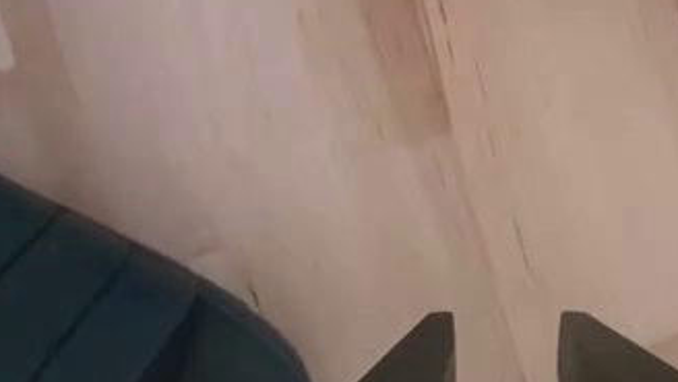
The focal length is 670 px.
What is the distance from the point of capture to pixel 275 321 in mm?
244

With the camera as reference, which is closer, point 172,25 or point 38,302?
point 38,302

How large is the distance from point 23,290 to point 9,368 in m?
0.02

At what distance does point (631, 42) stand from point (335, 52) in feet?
0.40

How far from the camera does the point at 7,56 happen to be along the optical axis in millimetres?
248

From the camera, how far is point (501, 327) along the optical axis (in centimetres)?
24.8

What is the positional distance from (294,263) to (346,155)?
4.3 cm

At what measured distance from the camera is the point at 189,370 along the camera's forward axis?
218 mm

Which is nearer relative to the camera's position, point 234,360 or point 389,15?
point 234,360

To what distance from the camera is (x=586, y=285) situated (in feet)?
0.82

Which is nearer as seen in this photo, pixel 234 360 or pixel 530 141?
pixel 234 360

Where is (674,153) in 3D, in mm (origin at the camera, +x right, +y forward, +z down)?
(138, 258, -16)

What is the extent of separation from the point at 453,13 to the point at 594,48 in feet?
0.20

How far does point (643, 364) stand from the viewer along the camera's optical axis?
0.08 metres

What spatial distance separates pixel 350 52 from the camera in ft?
0.83

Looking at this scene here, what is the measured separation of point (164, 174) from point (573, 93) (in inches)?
6.19

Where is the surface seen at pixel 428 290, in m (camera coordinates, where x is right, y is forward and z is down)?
(0.034, 0.248, 0.037)

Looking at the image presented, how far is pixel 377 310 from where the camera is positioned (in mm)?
246

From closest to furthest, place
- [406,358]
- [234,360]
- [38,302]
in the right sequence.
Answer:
[406,358], [38,302], [234,360]

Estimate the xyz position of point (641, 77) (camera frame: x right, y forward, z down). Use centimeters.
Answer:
(12.4, 26.0, -4.7)

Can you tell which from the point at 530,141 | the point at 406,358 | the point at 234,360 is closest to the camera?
the point at 406,358

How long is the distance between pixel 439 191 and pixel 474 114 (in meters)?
0.03

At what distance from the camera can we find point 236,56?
252 mm
